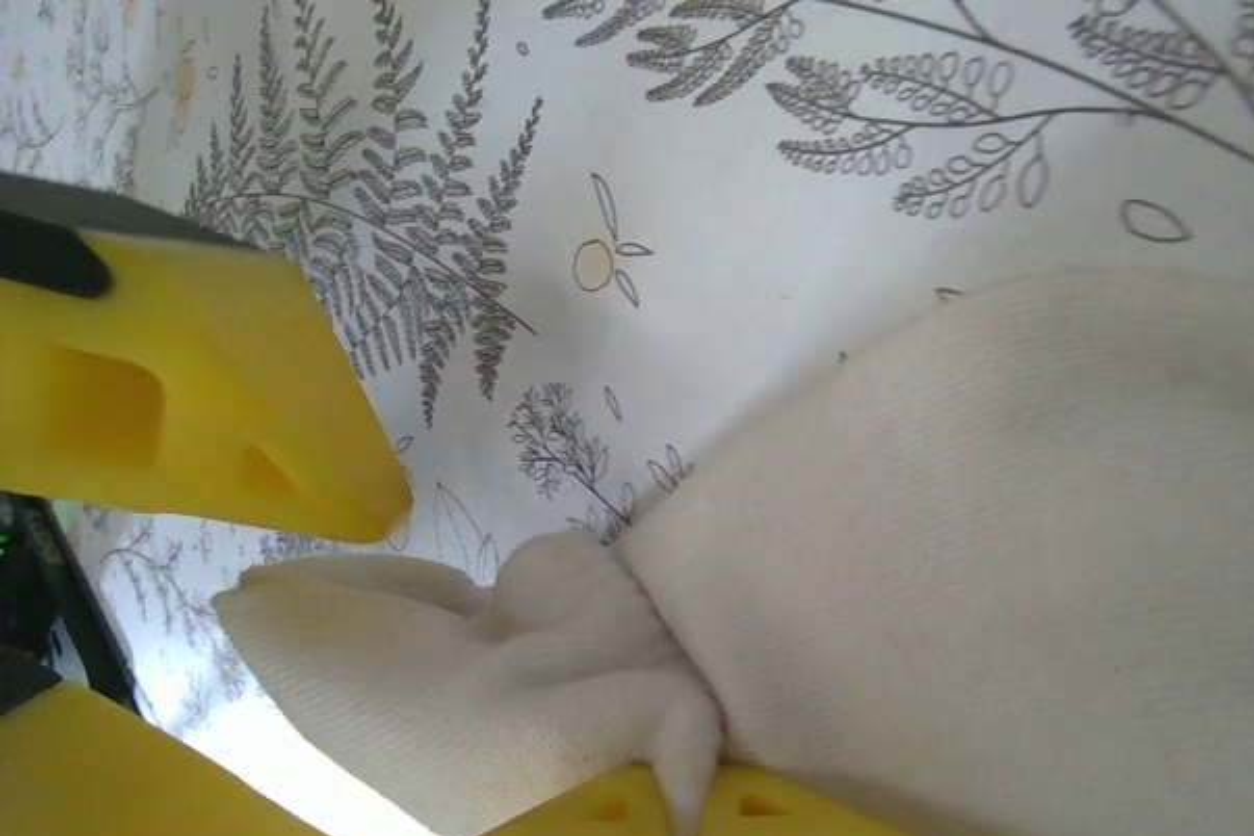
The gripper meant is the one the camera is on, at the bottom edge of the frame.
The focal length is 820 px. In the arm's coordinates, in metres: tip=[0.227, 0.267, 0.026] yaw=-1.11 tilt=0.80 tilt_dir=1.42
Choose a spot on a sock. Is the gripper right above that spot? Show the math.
Sock: pixel (1001, 541)
Where the gripper would land: (770, 765)
Gap right in the picture ≈ 0.033 m
Gap up in the picture ≈ 0.031 m
Picture right, in the arm's axes = (cos(yaw), sin(yaw)) = (cos(-1.11), sin(-1.11)) = (0.445, -0.896)
Picture up, in the arm's axes = (-sin(yaw), cos(yaw)) = (0.896, 0.445)
Move = gap right × picture right + gap up × picture up = 0.033 × (0.445, -0.896) + 0.031 × (0.896, 0.445) = (0.042, -0.016) m
Goal = tip + move = (0.227, 0.267) + (0.042, -0.016) = (0.269, 0.251) m
Distance to move = √(0.042² + (-0.016)²) = 0.045 m
Lined up (within 0.02 m)? 0.045 ≥ 0.02, so no
